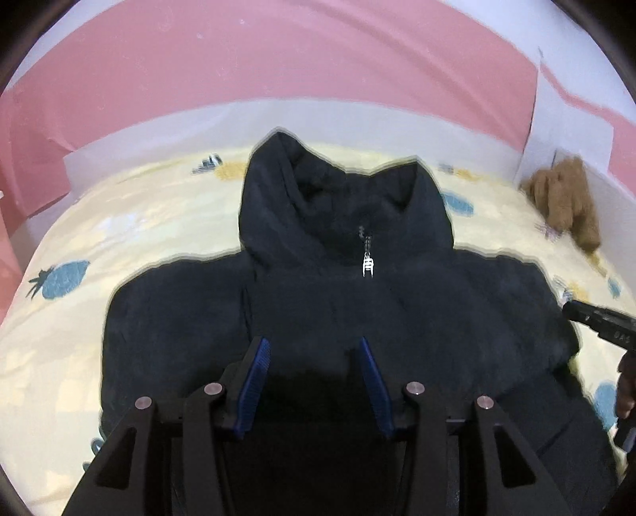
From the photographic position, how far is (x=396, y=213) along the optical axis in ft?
0.97

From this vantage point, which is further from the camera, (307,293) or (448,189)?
(448,189)

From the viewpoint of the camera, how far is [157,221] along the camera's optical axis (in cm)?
33.7

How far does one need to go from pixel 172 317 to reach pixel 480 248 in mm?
481

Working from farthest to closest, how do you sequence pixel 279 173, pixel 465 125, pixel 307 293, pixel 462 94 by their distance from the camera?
pixel 465 125 > pixel 462 94 > pixel 279 173 > pixel 307 293

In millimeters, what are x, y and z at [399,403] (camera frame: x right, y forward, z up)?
(27, 69, -41)

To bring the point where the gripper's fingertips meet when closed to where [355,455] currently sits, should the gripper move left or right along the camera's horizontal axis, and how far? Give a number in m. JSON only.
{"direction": "right", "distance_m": 0.019}

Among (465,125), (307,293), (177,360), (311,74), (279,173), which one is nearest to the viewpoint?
(177,360)

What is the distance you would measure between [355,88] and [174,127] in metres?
0.48

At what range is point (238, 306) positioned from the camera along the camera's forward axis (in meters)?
0.16

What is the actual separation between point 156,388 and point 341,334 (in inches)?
4.73

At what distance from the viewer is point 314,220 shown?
0.907ft

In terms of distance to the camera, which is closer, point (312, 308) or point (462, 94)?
point (312, 308)

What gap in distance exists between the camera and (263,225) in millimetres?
258

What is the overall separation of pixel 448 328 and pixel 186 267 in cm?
20.0

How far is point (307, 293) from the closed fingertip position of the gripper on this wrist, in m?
0.04

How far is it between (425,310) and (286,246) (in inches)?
5.77

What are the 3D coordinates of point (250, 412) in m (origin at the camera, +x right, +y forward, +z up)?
(-0.023, 0.075, -0.048)

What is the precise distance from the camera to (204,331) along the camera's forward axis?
0.14 m

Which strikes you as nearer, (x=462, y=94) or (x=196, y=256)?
(x=196, y=256)

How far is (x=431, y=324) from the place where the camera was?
0.473ft

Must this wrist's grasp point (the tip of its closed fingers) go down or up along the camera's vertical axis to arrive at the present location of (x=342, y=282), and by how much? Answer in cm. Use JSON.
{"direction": "up", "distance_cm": 3.1}

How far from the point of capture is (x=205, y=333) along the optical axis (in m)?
0.14

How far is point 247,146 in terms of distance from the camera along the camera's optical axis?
556 millimetres

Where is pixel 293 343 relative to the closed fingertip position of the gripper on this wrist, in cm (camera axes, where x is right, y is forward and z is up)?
(-1.2, 0.6, -0.4)

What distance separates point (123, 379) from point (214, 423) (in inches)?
4.35

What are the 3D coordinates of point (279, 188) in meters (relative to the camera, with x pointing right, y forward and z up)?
(-0.044, 0.285, 0.109)
